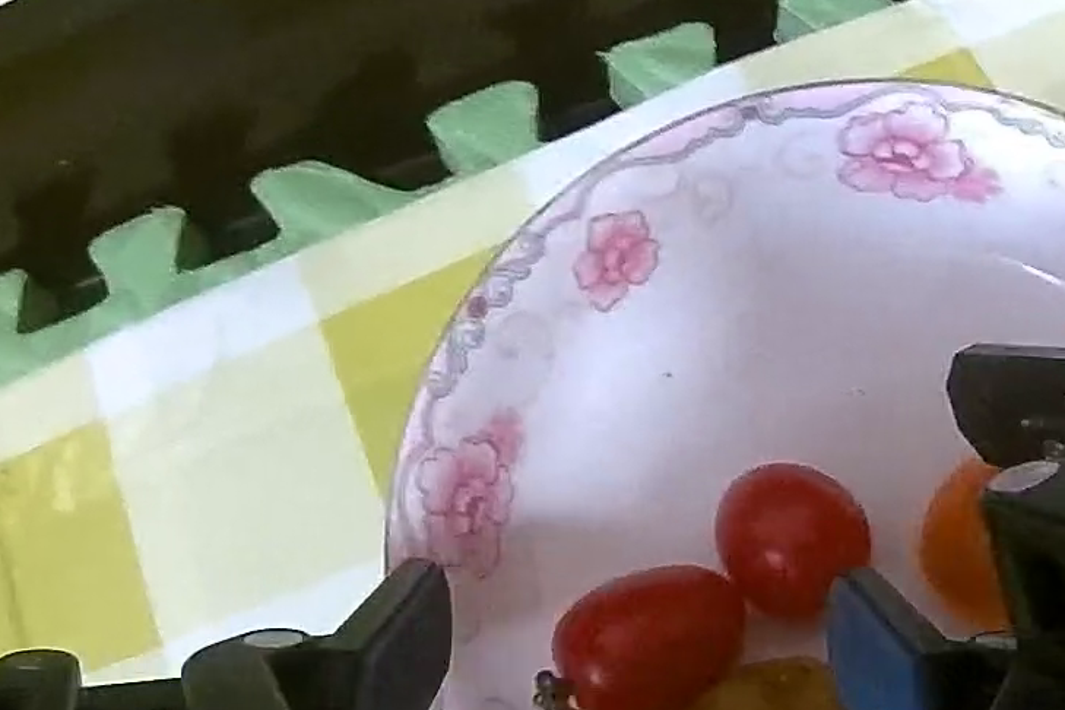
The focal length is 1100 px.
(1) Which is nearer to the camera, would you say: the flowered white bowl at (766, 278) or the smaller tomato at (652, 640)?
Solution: I'd say the smaller tomato.
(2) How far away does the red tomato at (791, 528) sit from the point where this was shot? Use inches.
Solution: Close to 7.3 inches.
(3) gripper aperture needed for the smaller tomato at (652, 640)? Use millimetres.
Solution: About 34 millimetres, judging by the image.
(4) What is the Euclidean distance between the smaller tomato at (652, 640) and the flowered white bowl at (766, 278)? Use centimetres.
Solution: Approximately 8.3 centimetres.
